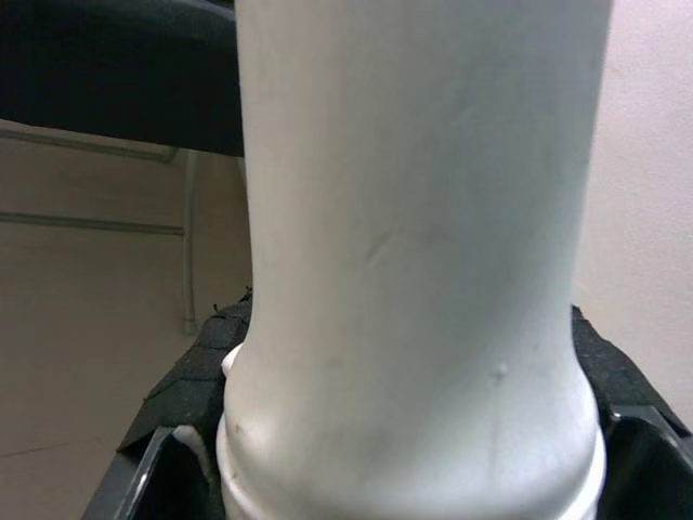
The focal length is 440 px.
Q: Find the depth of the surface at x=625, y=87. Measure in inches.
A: 17.7 inches
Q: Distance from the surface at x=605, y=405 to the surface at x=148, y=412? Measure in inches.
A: 2.6 inches
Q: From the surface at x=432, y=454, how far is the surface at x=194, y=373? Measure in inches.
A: 1.5 inches
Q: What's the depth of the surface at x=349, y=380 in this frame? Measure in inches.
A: 2.3 inches
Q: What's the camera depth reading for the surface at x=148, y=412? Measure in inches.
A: 2.4 inches
